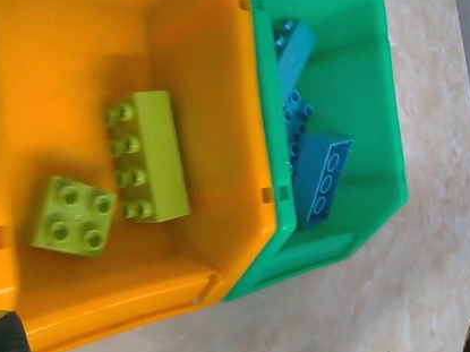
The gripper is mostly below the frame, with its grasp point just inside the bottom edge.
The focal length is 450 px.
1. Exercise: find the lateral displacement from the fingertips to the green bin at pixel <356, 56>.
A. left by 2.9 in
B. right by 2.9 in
B. right by 2.9 in
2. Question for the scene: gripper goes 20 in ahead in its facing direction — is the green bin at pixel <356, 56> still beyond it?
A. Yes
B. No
B. No
